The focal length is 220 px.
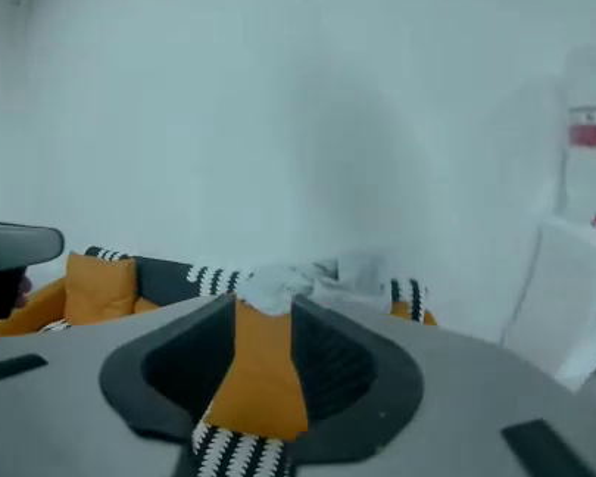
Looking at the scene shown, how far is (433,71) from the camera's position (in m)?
0.452

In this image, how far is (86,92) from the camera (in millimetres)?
601

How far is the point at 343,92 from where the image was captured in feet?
1.689

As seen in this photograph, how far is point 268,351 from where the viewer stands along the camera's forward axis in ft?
1.926

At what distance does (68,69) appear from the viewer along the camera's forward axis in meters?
0.558

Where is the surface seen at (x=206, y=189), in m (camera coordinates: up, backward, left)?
(0.160, -0.696, 0.308)

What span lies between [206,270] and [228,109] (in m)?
0.578

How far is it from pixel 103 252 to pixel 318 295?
1.091m

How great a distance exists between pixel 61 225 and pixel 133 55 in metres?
1.219

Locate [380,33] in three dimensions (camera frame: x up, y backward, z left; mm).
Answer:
(530, -430, -249)

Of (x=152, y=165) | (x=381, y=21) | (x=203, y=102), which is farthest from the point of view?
(x=152, y=165)

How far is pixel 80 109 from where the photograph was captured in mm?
643

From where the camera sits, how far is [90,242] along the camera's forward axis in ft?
3.099

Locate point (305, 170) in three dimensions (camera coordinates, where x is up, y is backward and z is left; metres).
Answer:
(0.195, -0.620, -0.024)

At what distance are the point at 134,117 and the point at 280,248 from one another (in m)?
0.750

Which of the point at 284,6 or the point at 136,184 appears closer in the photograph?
the point at 284,6

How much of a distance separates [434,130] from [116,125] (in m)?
1.145

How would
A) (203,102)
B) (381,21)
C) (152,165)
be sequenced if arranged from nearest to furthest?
(381,21)
(203,102)
(152,165)

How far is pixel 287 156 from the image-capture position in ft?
2.008

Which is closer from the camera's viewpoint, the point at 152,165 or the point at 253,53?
the point at 253,53

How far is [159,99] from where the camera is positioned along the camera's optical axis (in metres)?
0.585

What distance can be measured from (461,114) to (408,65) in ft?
0.645

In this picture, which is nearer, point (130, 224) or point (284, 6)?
point (284, 6)
